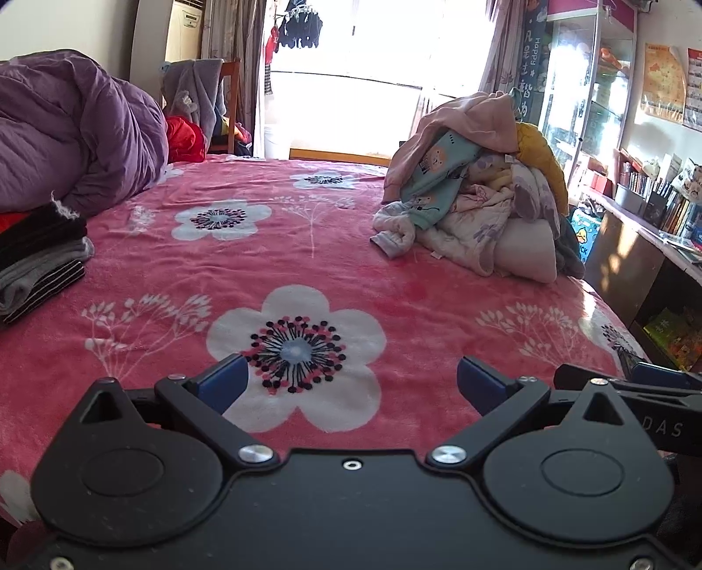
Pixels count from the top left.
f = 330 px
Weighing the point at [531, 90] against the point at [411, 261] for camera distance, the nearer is the point at [411, 261].
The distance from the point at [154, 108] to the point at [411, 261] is 98.5cm.
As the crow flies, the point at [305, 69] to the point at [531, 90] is 236.1cm.
